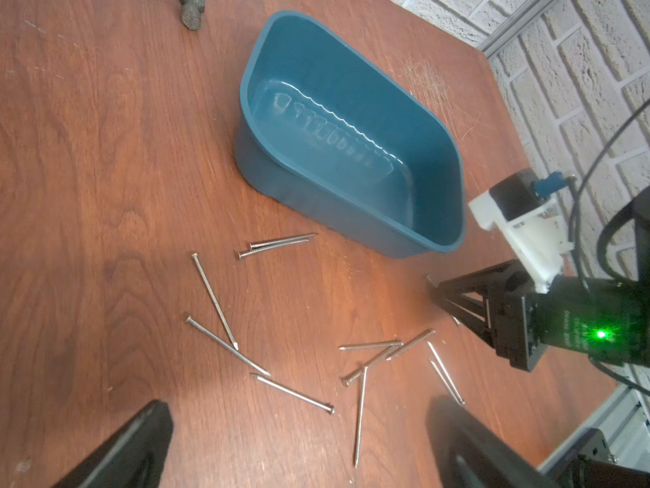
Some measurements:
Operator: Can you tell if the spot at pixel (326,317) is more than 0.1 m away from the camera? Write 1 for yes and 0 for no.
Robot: 1
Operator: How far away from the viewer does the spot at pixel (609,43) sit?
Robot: It's 59.1 cm away.
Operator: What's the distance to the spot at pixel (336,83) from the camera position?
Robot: 30.5 cm from the camera.
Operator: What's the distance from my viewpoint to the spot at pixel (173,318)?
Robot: Roughly 18.3 cm.
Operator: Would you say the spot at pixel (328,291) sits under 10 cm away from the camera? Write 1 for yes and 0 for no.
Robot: 0
